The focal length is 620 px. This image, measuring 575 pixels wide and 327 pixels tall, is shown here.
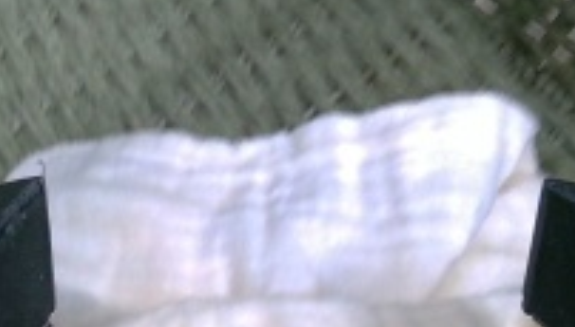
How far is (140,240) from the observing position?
0.166 m

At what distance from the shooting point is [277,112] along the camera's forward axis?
19.1 cm

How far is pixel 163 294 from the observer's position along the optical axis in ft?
0.535

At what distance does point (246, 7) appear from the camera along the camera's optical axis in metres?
0.204

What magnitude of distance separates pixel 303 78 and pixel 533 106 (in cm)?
7.0

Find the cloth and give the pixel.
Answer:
[303,302]

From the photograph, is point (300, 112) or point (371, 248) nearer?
point (371, 248)

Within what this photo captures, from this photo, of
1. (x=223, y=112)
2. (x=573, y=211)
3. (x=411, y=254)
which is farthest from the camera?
(x=223, y=112)

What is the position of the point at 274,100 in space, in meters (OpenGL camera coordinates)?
(-0.004, 0.019, -0.192)

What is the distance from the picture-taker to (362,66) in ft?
0.650

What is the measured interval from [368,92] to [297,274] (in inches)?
2.55

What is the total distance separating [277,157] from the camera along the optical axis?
176mm

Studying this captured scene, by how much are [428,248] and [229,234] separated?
0.053 metres

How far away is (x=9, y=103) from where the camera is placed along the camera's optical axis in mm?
185

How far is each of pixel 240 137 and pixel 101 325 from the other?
2.75 inches

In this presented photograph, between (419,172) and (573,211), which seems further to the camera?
(419,172)

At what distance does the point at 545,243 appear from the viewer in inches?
3.74

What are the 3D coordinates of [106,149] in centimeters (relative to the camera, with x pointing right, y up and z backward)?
(-5.3, 0.4, -17.6)
